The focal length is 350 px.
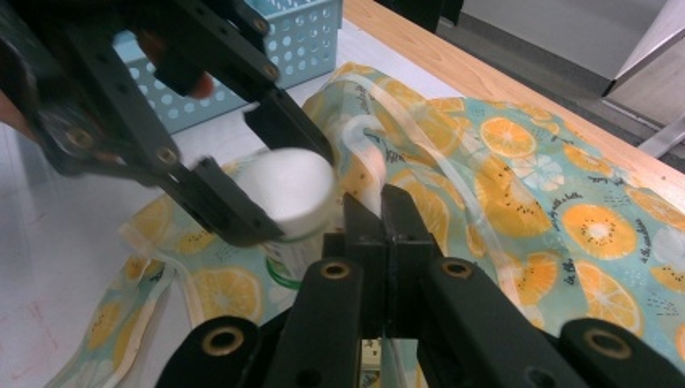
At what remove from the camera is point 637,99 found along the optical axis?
1.431m

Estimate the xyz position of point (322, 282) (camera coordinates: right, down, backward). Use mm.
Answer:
(-4, 17, -67)

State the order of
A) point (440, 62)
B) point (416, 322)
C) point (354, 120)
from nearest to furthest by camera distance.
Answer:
point (416, 322) → point (354, 120) → point (440, 62)

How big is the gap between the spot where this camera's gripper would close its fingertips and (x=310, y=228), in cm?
2.4

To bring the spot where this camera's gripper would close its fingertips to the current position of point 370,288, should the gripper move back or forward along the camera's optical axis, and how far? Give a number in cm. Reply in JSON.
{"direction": "back", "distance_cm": 3.2}

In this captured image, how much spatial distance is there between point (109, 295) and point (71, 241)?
0.201 ft

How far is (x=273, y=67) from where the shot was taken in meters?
0.148

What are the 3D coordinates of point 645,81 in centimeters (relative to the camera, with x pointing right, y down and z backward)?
(131.2, -48.3, -150.6)

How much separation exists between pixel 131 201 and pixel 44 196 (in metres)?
0.072

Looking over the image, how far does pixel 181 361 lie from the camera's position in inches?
2.04

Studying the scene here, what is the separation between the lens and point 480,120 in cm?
32.9

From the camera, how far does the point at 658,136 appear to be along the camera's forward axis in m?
1.235

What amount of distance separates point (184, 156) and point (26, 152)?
0.141 m

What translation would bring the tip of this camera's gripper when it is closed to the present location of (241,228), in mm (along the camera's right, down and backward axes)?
(-43, 6, -8)

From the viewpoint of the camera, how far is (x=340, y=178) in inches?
5.09

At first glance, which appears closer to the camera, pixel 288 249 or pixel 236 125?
pixel 288 249

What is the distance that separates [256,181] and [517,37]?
182.5 cm

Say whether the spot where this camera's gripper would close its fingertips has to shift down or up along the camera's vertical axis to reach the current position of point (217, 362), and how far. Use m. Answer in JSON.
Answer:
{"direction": "down", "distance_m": 0.019}

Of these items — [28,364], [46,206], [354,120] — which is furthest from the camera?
[46,206]

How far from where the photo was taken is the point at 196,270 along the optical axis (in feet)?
0.778

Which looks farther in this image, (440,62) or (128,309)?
(440,62)

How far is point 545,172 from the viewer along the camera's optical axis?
291 millimetres

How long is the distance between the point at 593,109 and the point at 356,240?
1687mm

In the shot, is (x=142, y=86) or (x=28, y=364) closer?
(x=28, y=364)

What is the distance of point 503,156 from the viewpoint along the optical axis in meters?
0.304

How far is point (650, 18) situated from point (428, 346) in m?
1.682

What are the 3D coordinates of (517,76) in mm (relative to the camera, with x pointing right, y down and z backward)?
(767, -507, -1519)
